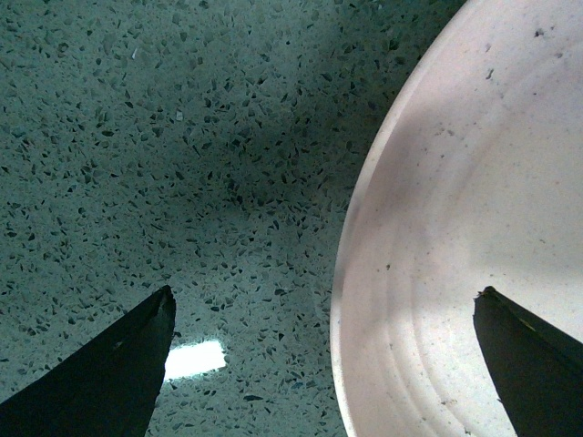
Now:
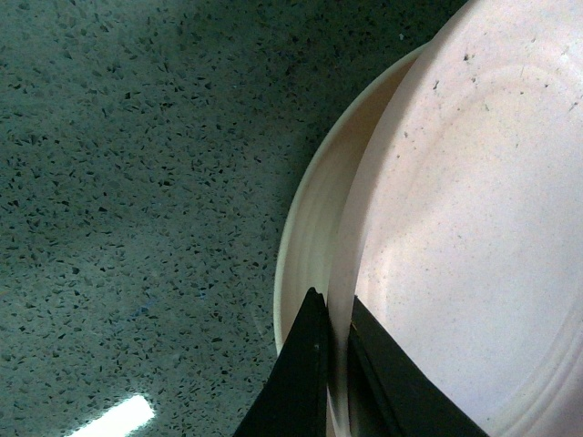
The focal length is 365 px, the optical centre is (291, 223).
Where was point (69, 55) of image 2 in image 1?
out of view
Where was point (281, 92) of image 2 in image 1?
out of view
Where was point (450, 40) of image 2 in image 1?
moved
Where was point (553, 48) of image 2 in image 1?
out of view
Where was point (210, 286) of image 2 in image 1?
out of view
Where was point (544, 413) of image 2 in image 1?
out of view
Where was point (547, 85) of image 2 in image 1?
out of view
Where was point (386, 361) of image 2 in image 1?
on the gripper
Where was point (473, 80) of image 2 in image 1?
moved
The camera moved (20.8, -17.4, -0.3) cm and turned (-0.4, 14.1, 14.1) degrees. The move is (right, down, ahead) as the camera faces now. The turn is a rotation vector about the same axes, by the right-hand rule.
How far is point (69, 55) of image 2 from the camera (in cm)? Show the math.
Same point in image 1: out of view, so can't triangulate
Depth ≈ 12.8 cm
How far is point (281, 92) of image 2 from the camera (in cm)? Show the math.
Same point in image 1: out of view, so can't triangulate
Depth ≈ 15.2 cm
